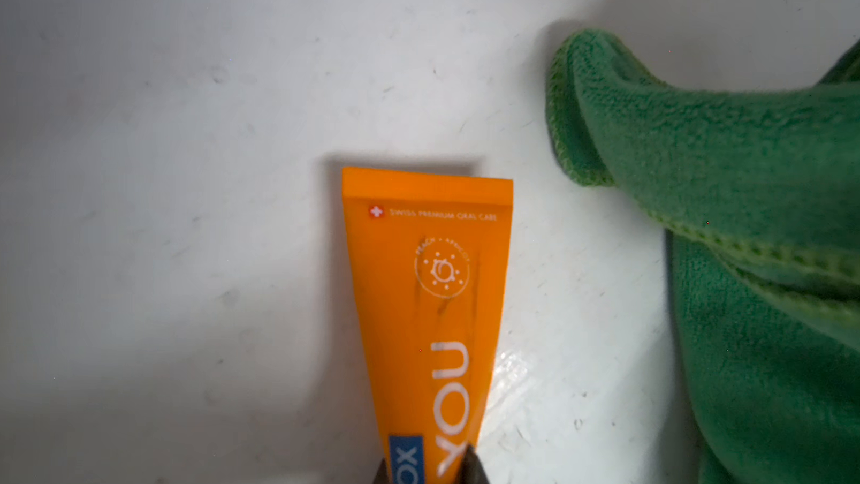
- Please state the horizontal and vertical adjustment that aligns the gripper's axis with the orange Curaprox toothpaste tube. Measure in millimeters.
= right by 1, up by 59
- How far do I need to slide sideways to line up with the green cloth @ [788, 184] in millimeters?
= right by 64
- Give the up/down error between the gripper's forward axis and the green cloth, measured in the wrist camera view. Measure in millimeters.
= up by 72
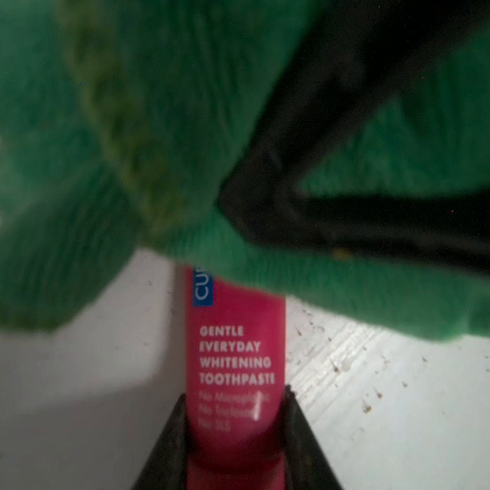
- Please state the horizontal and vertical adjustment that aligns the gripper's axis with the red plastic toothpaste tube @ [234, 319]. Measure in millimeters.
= right by 1, up by 32
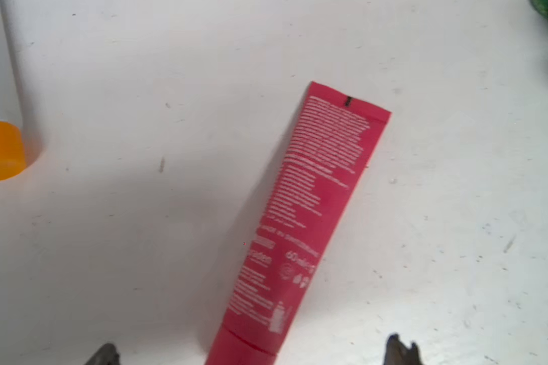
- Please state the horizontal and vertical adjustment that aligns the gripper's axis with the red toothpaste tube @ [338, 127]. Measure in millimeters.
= right by 47, up by 25
